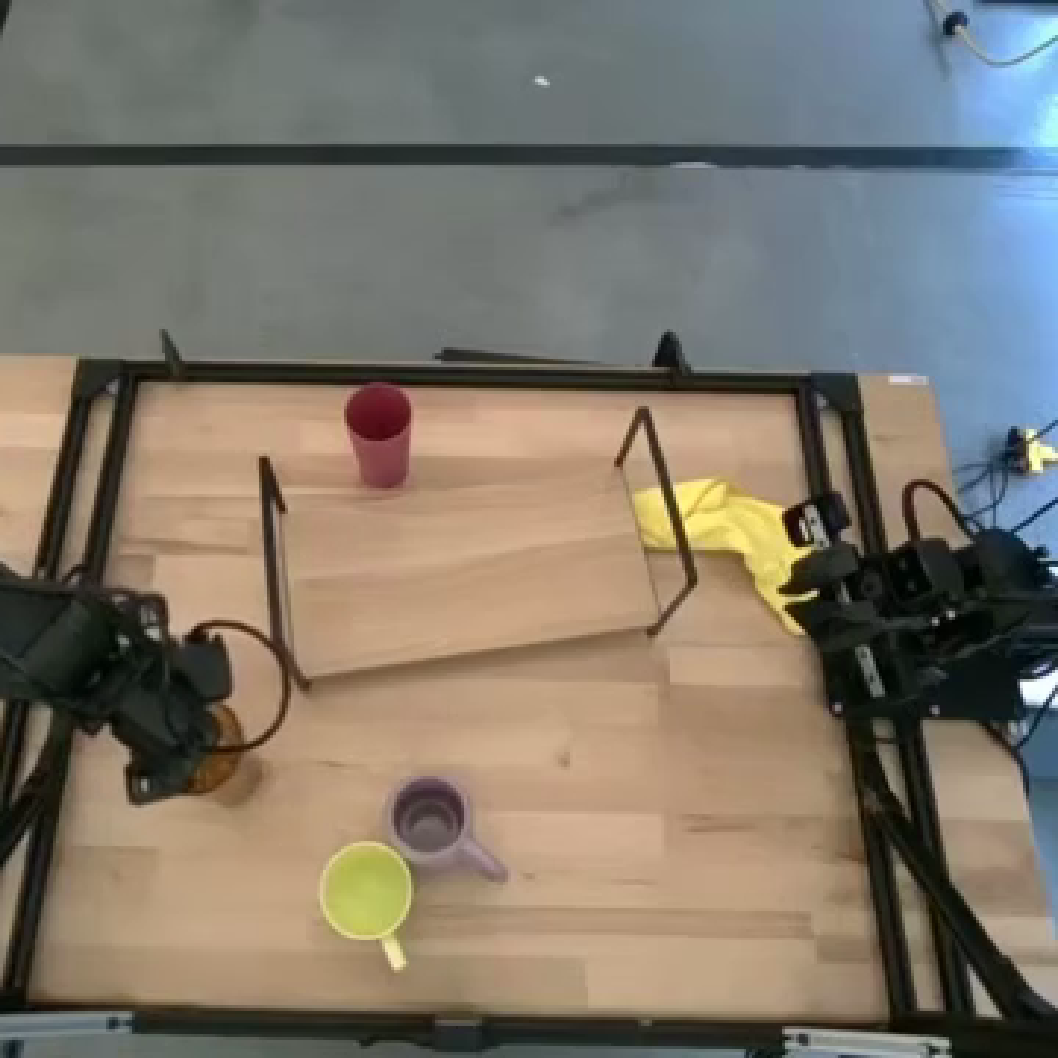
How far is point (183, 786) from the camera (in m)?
0.785
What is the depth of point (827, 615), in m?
0.746
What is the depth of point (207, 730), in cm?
70.8
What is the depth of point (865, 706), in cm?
76.2
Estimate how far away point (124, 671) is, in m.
0.688
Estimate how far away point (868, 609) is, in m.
0.753
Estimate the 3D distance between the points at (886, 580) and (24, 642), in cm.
67.3
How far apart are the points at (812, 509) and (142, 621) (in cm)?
59.8
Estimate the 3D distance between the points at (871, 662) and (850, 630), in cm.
3.1
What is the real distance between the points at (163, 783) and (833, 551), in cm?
59.4
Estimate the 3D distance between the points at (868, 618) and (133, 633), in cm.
57.2
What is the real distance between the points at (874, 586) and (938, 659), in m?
0.190
